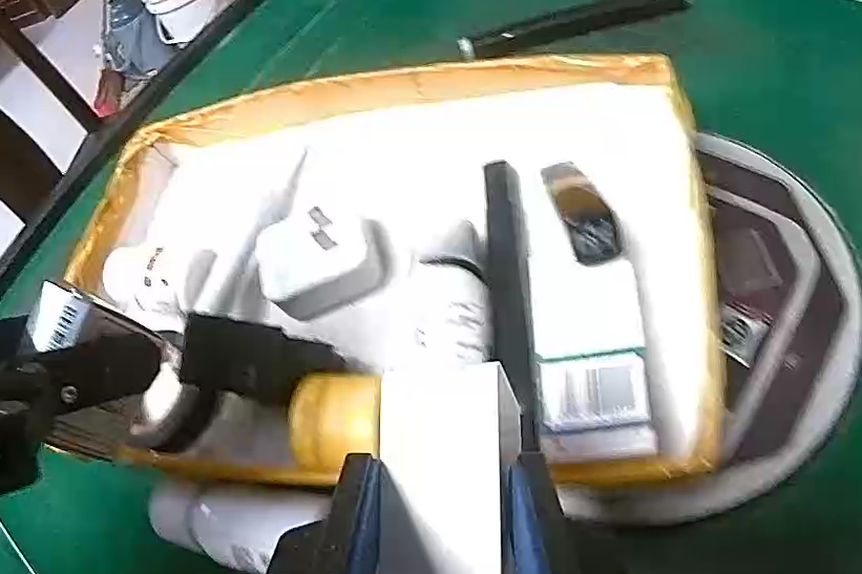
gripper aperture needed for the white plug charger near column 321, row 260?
5.6 cm.

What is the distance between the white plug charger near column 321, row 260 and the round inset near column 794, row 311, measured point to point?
19.6 cm.

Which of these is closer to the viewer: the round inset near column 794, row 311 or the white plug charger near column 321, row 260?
The round inset.

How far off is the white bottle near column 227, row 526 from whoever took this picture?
21.5 cm.

